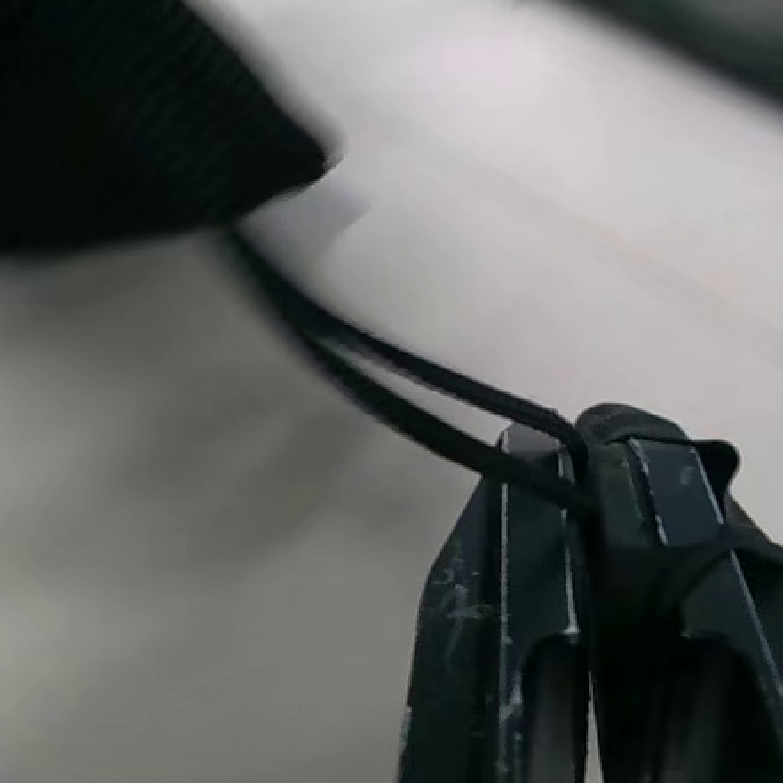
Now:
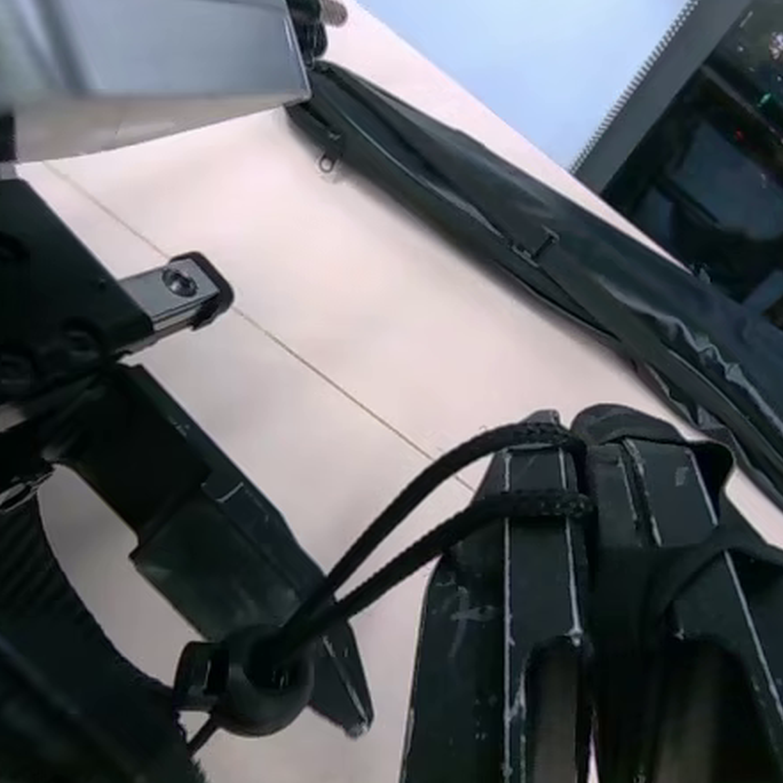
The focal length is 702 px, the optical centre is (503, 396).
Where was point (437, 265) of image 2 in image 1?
[678, 90]
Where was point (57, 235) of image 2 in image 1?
moved
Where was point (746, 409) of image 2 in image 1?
out of view
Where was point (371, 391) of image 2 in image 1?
[641, 238]
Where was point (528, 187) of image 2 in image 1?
out of view
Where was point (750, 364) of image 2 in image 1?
out of view
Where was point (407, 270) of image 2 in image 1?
[642, 97]
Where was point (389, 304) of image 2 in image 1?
[631, 135]
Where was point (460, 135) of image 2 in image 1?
out of view
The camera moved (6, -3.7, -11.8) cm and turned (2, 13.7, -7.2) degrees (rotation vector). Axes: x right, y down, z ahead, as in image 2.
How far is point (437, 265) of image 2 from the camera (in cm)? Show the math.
Match in image 1: (678, 90)
Lens distortion: small
With the camera's turn undone = (678, 90) rotated by (-2, -13.7, 7.2) degrees = (539, 142)
Shift in y = 142 - 265 = -123 px
Pixels from centre = 142 - 396 = -254 px
Depth = (focal length · move down - pixels from centre · move ahead) / shift = (702 · (-3.7) - (-254) · (-11.8)) / (-123) = (-2597.4 - 2997.2) / (-123) = -5594.6 / (-123) = 45.5 cm
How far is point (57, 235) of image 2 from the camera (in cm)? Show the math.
Match in image 1: it moved, so can't triangulate
Estimated depth ≈ 10.7 cm
